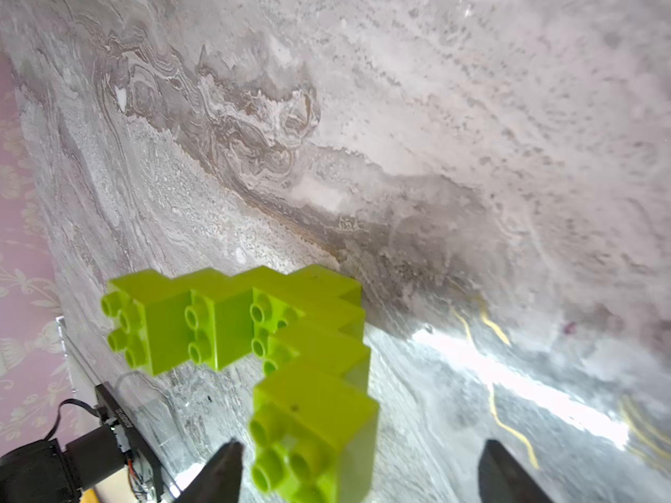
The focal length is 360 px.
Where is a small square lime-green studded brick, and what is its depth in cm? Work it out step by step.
Pixel: (313, 425)
Opposite edges: (255, 445), (373, 459)
Size in the image = sqrt((373 - 255)^2 + (459 - 445)^2) = 119 px
Actual size ≈ 3.4 cm
Distance = focal length * actual size / size in the image = 360 * 3.4 / 119 = 10.3 cm
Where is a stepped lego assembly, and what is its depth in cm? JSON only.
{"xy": [206, 316], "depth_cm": 14.8}
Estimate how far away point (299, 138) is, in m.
0.177
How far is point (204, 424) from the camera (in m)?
0.336
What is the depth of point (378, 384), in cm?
17.9
